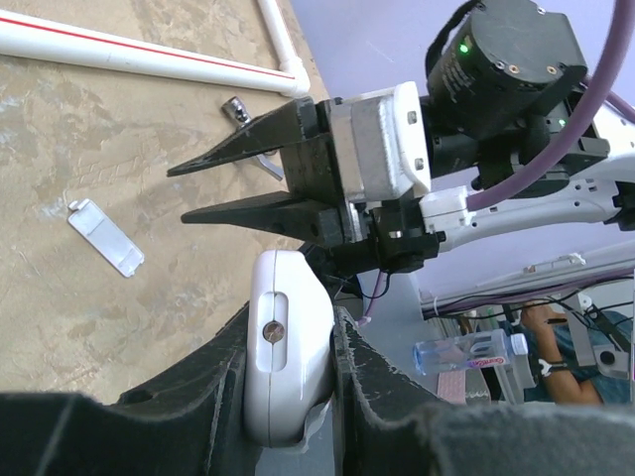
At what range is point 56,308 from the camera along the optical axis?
25.2cm

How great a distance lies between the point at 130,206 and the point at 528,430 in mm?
328

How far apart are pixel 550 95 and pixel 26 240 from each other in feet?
1.021

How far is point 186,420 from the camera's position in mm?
61

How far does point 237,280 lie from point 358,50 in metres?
0.530

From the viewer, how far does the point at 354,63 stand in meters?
0.761

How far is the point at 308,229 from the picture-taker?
0.244 metres

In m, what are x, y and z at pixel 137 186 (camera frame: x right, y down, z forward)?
(-0.139, -0.039, 0.329)

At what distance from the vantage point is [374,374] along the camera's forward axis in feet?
0.293

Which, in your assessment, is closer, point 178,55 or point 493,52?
point 493,52

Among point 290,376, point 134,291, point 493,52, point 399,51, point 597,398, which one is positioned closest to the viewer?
point 290,376

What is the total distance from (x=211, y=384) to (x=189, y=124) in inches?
14.14

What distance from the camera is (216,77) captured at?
429mm

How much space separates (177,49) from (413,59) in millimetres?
469

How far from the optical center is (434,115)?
0.820 ft

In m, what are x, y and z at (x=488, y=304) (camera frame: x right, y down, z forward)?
(0.328, 0.128, 0.808)

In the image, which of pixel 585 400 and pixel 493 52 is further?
pixel 585 400

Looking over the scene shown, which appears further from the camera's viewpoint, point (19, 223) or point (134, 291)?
point (134, 291)

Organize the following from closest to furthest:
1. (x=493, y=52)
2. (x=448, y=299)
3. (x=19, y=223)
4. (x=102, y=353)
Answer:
1. (x=493, y=52)
2. (x=19, y=223)
3. (x=102, y=353)
4. (x=448, y=299)

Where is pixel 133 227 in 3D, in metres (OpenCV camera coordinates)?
(-0.136, -0.008, 0.316)

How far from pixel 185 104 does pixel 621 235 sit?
749 millimetres

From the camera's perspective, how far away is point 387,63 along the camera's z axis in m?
0.742

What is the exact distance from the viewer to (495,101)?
220mm
